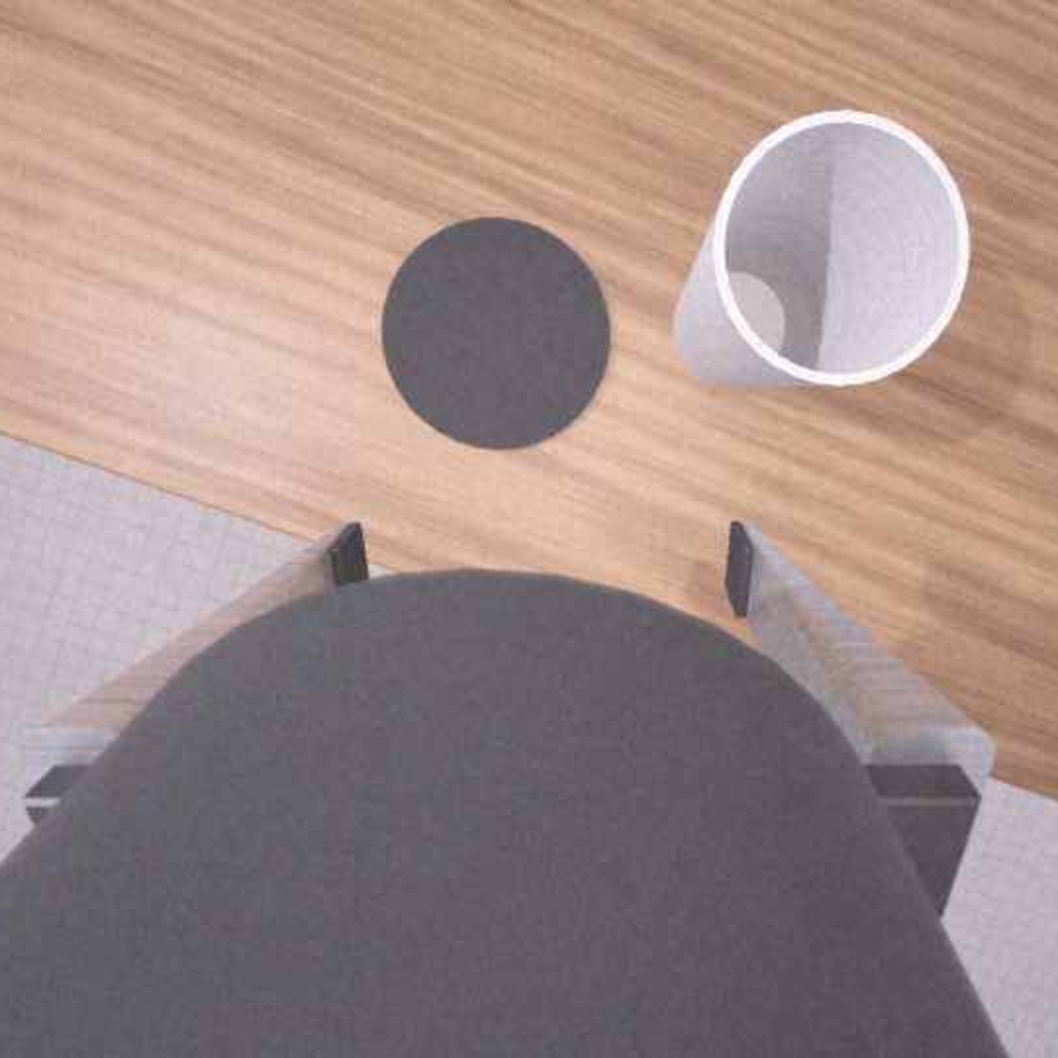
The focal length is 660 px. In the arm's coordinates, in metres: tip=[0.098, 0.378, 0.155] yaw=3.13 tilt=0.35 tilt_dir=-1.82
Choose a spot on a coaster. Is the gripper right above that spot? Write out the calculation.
Coaster: at (496, 334)
Where the gripper would land: (539, 509)
Error right in the picture ≈ -0.018 m
Error up in the picture ≈ 0.078 m
Picture right, in the arm's axes = (cos(yaw), sin(yaw)) = (cos(3.13), sin(3.13)) = (-1.000, 0.012)
Picture up, in the arm's axes = (-sin(yaw), cos(yaw)) = (-0.012, -1.000)
Move = error right * picture right + error up * picture up = -0.018 * (-1.000, 0.012) + 0.078 * (-0.012, -1.000) = (0.017, -0.078) m
Target = tip + move = (0.098, 0.378) + (0.017, -0.078) = (0.115, 0.300) m
Length of the move = sqrt(0.017^2 + (-0.078)^2) = 0.080 m
Lined up (within 0.02 m)? 0.080 >= 0.02, so no
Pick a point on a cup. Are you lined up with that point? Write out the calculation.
Cup: at (825, 259)
Where the gripper would land: (539, 509)
Error right in the picture ≈ 0.111 m
Error up in the picture ≈ 0.099 m
Picture right, in the arm's axes = (cos(yaw), sin(yaw)) = (cos(3.13), sin(3.13)) = (-1.000, 0.012)
Picture up, in the arm's axes = (-sin(yaw), cos(yaw)) = (-0.012, -1.000)
Move = error right * picture right + error up * picture up = 0.111 * (-1.000, 0.012) + 0.099 * (-0.012, -1.000) = (-0.112, -0.098) m
Target = tip + move = (0.098, 0.378) + (-0.112, -0.098) = (-0.014, 0.280) m
Length of the move = sqrt((-0.112)^2 + (-0.098)^2) = 0.149 m
Lined up (within 0.02 m)? 0.149 >= 0.02, so no
